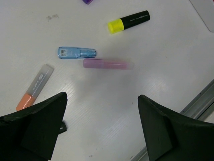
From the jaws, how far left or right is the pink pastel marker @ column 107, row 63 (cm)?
right 0.7 cm
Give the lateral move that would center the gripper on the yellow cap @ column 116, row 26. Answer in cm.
right 2.5 cm
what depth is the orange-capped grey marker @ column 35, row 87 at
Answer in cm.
28.3 cm
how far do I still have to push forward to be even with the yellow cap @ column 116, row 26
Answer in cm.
20.5 cm
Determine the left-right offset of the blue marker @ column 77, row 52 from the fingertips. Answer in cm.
left 6.2 cm
